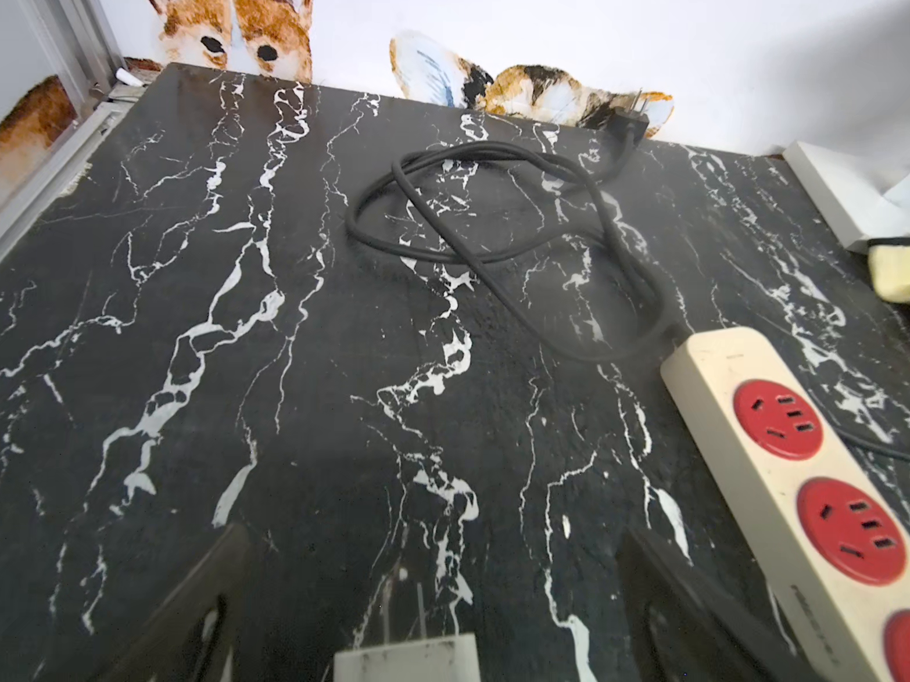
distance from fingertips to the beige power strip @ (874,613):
6.8 inches
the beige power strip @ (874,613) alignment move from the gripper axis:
6.3 inches right and 2.5 inches down
